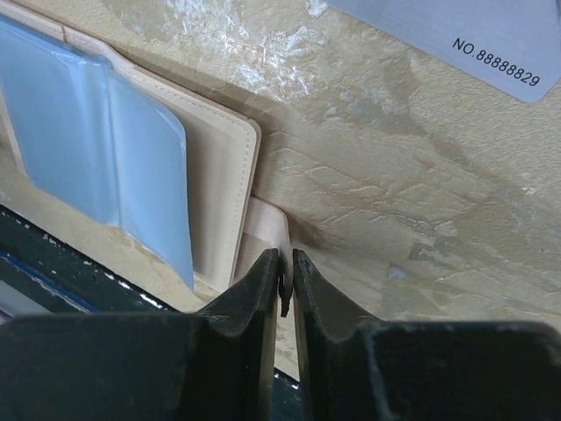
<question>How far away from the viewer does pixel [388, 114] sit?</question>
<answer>~113 mm</answer>
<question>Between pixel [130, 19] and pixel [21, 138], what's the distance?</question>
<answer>~104 mm</answer>
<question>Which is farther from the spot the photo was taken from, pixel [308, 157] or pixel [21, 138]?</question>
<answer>Pixel [21, 138]</answer>
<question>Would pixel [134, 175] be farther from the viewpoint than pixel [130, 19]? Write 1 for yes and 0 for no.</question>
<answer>1</answer>
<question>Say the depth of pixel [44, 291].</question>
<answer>~300 mm</answer>
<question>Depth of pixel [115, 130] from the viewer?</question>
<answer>~153 mm</answer>
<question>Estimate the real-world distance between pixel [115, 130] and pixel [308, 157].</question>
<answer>~89 mm</answer>
